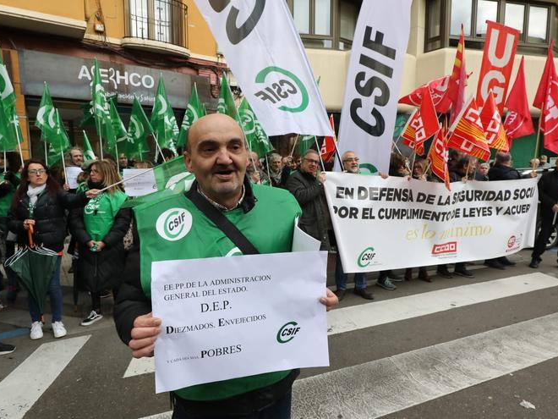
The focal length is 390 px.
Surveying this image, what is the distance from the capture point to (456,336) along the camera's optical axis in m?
4.21

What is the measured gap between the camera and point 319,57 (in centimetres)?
1409

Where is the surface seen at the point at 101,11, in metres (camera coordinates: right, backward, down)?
(-5.14, -11.10, -5.70)

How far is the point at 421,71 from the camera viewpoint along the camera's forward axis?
14819 mm

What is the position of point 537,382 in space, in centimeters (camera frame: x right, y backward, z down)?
(213, -331, 143)

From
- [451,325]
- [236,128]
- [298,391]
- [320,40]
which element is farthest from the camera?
[320,40]

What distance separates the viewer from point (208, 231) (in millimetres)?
1560

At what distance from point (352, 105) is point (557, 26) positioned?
17165mm

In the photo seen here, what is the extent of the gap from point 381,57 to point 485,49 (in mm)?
3606

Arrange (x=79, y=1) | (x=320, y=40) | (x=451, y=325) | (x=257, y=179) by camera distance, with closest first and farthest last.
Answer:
(x=451, y=325)
(x=257, y=179)
(x=79, y=1)
(x=320, y=40)

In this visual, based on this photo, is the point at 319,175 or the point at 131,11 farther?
the point at 131,11

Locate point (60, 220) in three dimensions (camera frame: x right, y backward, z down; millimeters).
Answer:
(-2479, -4345, 124)

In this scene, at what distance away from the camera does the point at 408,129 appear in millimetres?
5935

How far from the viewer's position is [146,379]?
3298 millimetres

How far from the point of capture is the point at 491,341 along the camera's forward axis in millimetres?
4069

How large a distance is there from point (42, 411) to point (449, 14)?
1650 cm

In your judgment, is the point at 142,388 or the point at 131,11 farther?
the point at 131,11

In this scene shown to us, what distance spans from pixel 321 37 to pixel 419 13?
382cm

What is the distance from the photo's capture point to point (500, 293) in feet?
18.6

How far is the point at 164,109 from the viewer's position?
825 cm

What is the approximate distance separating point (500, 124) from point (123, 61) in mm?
10290

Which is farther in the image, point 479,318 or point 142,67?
point 142,67

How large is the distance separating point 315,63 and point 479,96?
25.4ft
